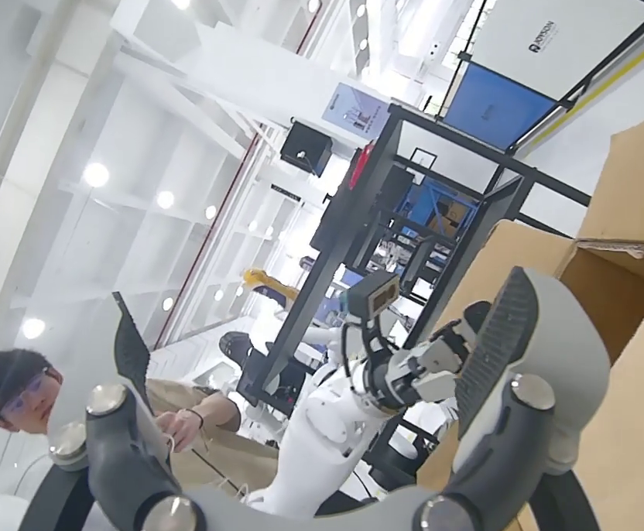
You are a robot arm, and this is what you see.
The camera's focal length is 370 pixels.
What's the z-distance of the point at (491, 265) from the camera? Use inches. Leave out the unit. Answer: 19.6
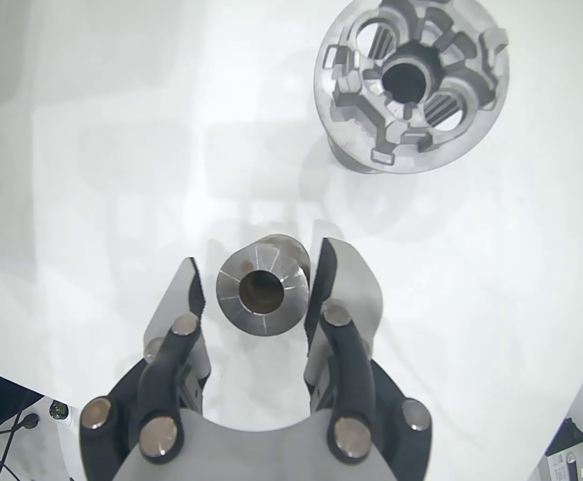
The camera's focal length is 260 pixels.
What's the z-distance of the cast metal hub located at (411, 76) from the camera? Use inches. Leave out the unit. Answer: 3.2
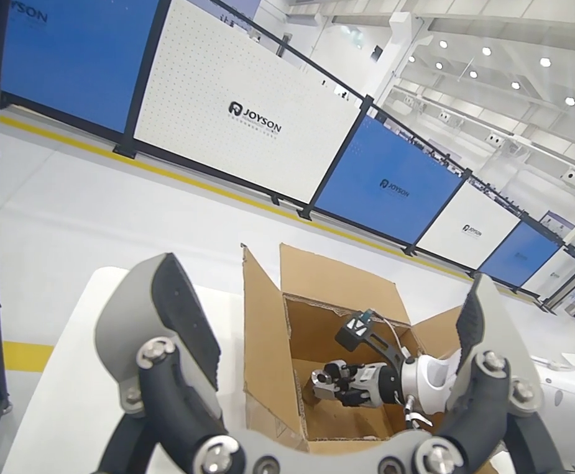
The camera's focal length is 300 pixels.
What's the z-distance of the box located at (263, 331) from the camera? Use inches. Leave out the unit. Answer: 13.3
